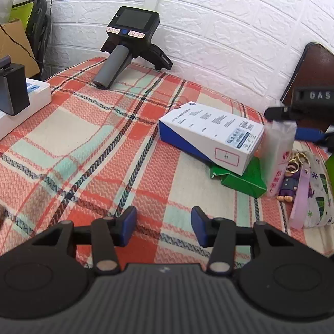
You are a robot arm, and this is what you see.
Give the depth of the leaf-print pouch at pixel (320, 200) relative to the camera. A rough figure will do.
Around 20 cm.
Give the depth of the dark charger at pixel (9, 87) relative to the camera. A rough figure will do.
Around 14 cm.
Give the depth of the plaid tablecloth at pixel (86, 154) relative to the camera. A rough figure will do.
Around 20 cm.
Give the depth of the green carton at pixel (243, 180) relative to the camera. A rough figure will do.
Around 20 cm.
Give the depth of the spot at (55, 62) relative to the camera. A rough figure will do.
Around 46 cm.
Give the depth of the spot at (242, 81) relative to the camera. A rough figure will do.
Around 41 cm.
